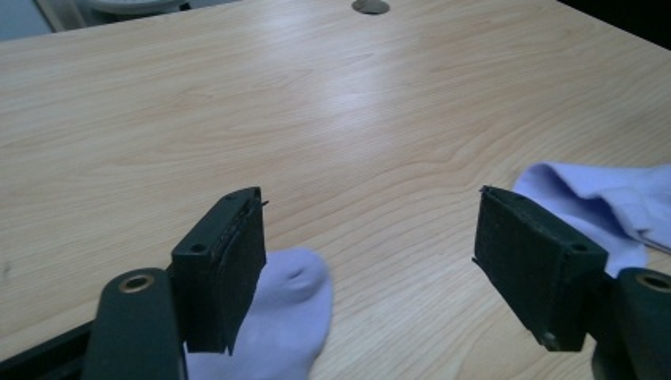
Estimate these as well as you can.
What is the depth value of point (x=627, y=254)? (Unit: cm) 20.9 centimeters, roughly.
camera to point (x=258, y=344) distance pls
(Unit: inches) It's 6.6 inches away.
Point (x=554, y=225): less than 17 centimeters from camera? yes
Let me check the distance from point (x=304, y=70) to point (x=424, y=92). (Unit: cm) roughly 11.7 centimeters
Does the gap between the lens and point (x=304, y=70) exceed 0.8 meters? no
